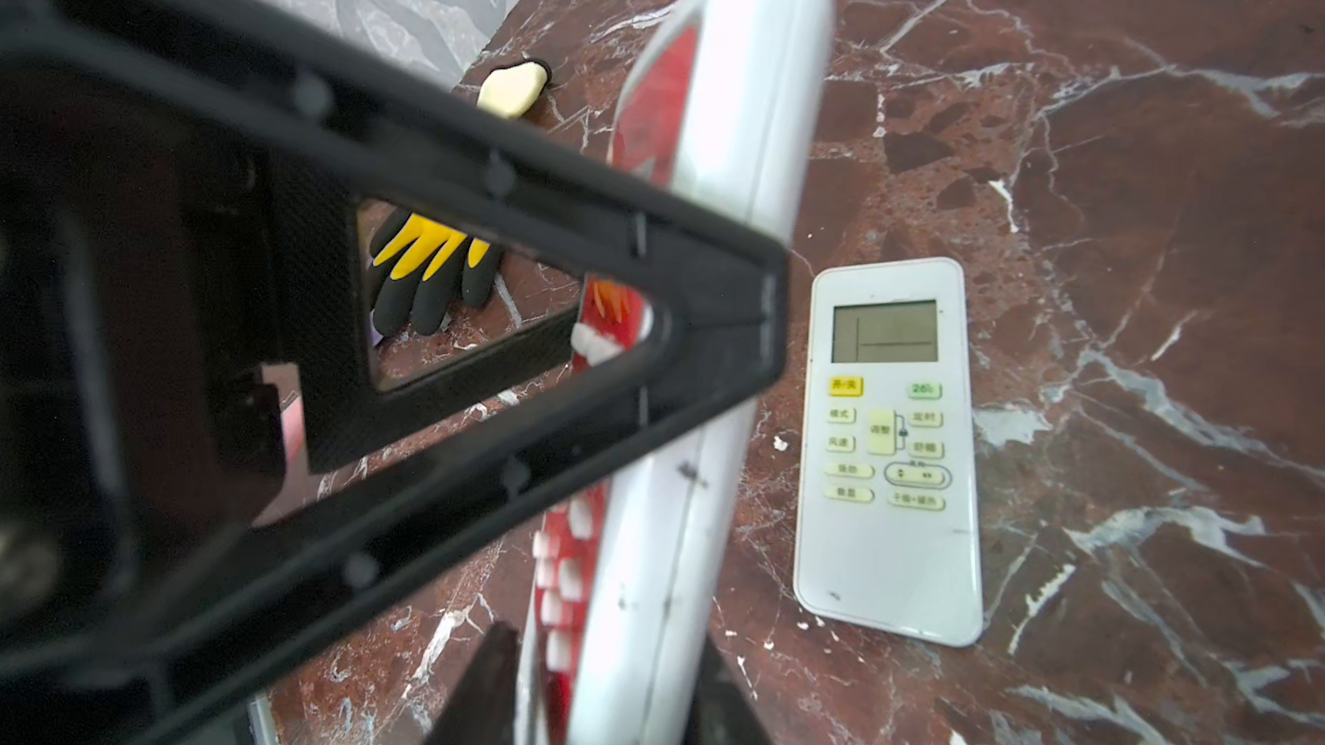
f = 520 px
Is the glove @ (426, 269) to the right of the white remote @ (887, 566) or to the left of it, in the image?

Left.

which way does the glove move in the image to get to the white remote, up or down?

Down.

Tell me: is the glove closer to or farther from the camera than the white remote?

Farther.

